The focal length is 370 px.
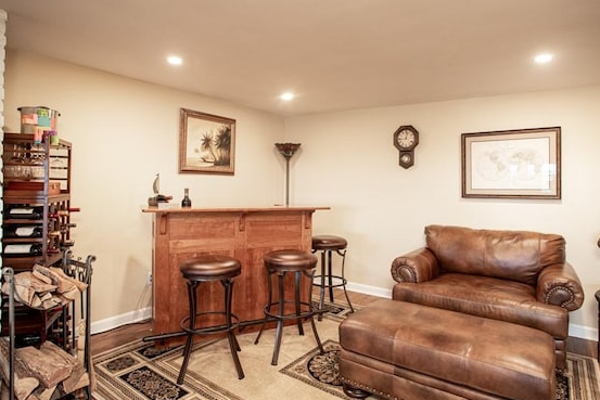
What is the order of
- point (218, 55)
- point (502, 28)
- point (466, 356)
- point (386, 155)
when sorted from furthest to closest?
point (386, 155) > point (218, 55) > point (502, 28) > point (466, 356)

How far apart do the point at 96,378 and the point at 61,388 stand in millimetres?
459

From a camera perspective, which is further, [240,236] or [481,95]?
[481,95]

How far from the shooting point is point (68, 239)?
10.1 feet

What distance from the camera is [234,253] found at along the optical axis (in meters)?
3.24

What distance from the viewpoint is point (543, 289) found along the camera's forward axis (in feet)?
8.90

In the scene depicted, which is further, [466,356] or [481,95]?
[481,95]

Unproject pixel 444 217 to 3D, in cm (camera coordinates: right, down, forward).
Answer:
(168, 20, 419)

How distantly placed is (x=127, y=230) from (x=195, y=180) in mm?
944

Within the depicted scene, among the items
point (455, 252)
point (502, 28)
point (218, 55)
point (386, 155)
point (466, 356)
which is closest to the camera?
point (466, 356)

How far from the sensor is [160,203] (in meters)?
3.03

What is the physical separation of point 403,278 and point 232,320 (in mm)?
1608

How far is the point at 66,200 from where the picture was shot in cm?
282

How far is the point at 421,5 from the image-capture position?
2088 millimetres

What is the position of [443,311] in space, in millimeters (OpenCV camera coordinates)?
(988, 771, 2459)

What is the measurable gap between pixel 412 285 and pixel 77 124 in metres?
3.25

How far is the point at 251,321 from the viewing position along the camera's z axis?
3.27 metres

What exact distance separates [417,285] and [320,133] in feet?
8.92

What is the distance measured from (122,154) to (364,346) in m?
2.83

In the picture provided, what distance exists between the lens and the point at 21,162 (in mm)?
2496

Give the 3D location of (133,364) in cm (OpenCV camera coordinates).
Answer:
(-122, 122, 274)

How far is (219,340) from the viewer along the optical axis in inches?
125

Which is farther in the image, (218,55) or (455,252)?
(455,252)
